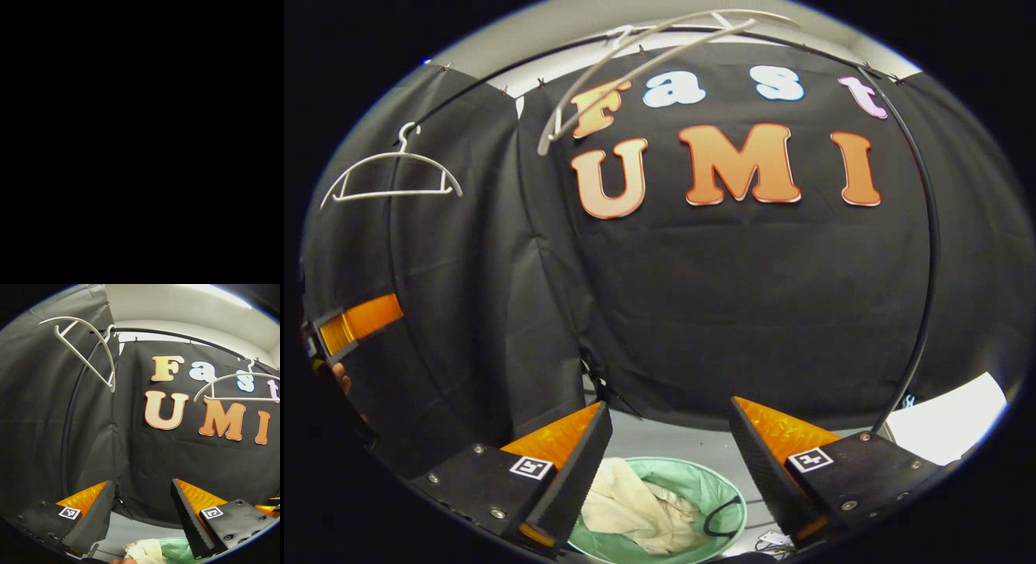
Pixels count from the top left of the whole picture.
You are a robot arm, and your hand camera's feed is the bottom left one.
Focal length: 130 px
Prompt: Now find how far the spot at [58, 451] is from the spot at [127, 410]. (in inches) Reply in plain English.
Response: The segment joining the spot at [127, 410] and the spot at [58, 451] has a length of 25.1 inches.

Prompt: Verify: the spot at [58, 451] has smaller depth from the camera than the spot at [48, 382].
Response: No.

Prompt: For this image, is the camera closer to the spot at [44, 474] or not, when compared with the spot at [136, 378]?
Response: Yes.

